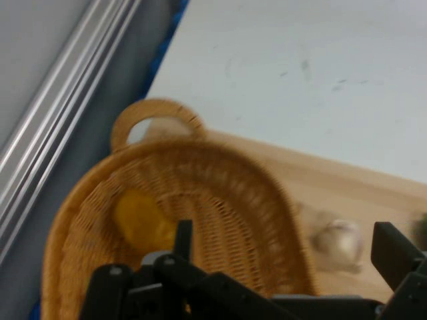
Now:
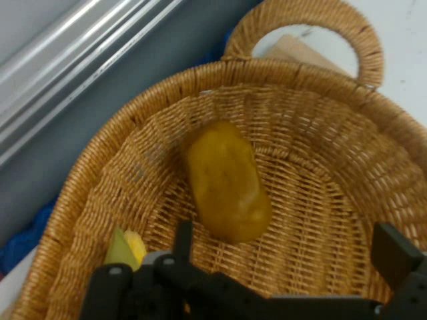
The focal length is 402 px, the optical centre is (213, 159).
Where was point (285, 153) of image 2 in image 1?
[179, 191]
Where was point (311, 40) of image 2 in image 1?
hidden
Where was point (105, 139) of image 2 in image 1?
[57, 228]
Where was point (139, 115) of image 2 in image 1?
[73, 205]
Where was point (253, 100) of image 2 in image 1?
[144, 168]
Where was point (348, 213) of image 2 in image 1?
[230, 211]
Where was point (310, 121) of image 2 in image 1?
[183, 166]
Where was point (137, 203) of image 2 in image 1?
[95, 263]
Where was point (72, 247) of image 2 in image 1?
[61, 304]
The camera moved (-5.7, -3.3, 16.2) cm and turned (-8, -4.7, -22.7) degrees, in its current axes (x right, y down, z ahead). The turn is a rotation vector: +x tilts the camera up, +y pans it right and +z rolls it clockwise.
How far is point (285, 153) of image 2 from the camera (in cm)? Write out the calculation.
In image 1: (179, 191)
Lens distortion: small
Corrected for the turn = (179, 191) rotated by (8, 4.7, 22.7) degrees = (213, 127)
Shift in x = 213 - 285 = -72 px
Pixels from centre = 213 - 213 = 0 px
Depth = (focal length * move right - pixels from centre * move ahead) / shift = (402 * (-5.7) - 0 * 16.2) / (-72) = (-2291.4 - 0) / (-72) = -2291.4 / (-72) = 31.8 cm
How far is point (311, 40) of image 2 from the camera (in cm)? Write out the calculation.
In image 1: hidden, so can't triangulate
Estimated depth: about 35.9 cm
